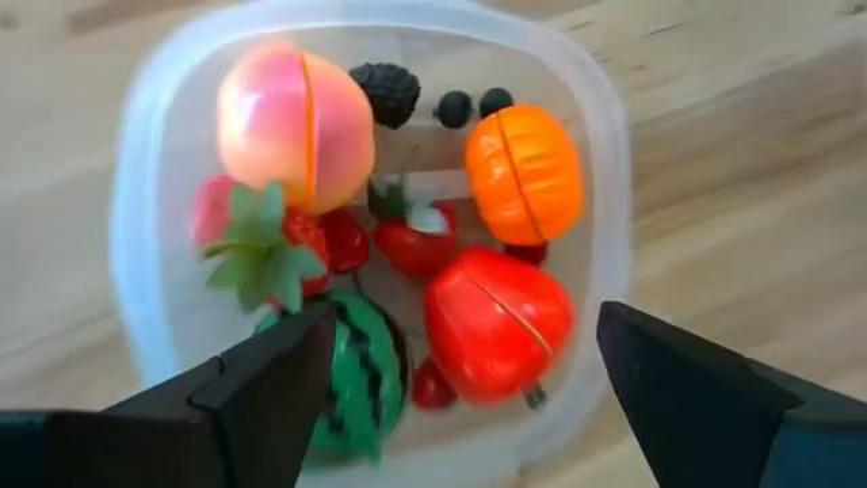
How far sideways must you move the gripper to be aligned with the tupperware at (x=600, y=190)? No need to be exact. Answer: From here, 7 cm to the right.
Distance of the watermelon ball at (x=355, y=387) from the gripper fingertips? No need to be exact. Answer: Something like 5 cm.
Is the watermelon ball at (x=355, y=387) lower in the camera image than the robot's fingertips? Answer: Yes.
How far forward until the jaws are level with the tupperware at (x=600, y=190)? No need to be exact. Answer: I'd say 11 cm.
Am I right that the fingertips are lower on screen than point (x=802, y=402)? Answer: No.
